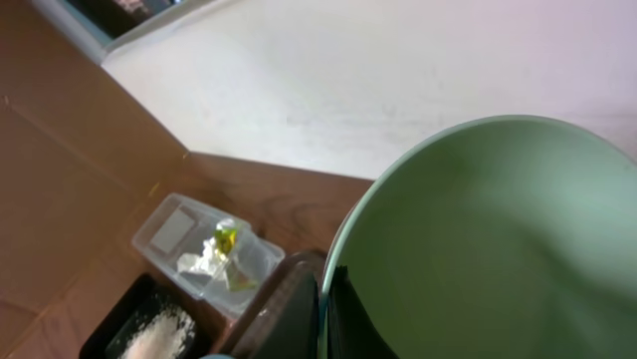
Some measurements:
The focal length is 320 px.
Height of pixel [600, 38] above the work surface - 23.2 cm
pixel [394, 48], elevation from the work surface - 25.2 cm
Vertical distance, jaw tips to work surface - 33.5 cm
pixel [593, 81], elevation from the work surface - 19.3 cm
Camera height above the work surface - 41.5 cm
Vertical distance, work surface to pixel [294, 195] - 0.0 cm
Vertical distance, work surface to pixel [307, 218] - 0.0 cm
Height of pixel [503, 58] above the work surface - 22.5 cm
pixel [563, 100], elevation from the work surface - 17.3 cm
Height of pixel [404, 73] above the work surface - 21.9 cm
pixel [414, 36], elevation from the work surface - 26.2 cm
